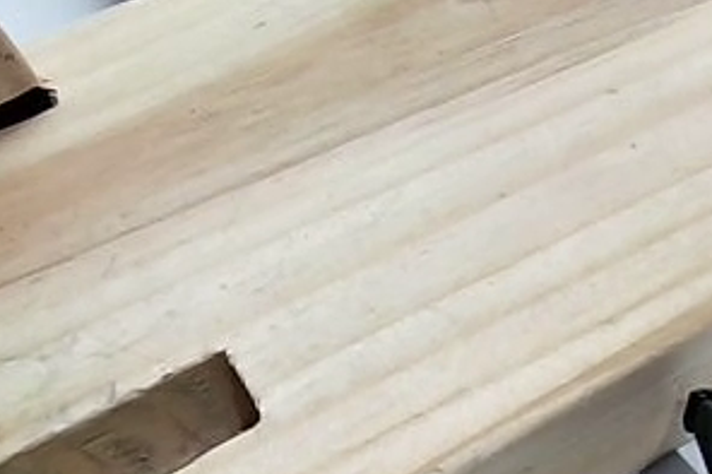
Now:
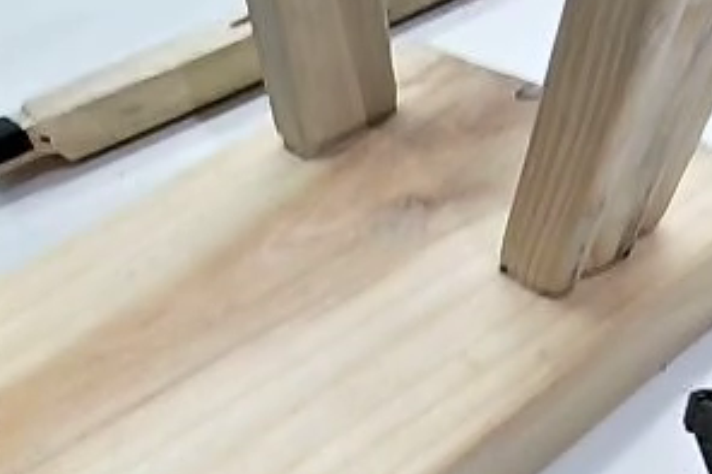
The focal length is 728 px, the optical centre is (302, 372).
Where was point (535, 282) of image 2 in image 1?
out of view
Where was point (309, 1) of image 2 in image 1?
out of view
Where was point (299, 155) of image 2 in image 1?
out of view
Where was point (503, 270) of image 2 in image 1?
out of view
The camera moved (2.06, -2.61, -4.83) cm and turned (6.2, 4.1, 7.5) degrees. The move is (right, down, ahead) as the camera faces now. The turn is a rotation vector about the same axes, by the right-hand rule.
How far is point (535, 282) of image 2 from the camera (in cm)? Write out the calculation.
In image 1: out of view, so can't triangulate
Depth ≈ 16.9 cm
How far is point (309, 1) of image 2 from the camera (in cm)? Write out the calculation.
In image 1: out of view, so can't triangulate
Depth ≈ 21.3 cm
